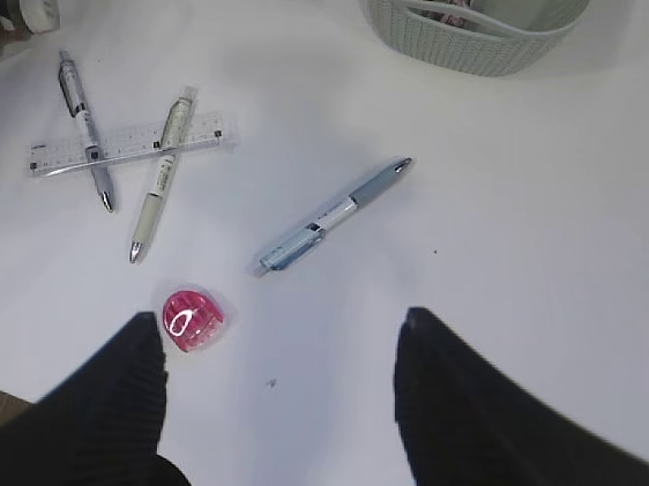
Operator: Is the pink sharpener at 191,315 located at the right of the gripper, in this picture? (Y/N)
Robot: N
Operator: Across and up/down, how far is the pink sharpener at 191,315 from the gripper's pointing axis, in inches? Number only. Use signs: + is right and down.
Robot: (-2.2, +6.5)
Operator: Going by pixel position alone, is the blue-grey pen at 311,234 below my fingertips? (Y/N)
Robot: N
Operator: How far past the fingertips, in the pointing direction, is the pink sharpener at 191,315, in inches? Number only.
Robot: 9.4
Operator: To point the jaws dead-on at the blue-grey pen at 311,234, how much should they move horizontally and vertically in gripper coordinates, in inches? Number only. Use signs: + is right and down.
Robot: (+1.2, +4.7)
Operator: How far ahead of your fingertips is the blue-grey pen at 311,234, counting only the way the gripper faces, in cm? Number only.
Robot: 27.4
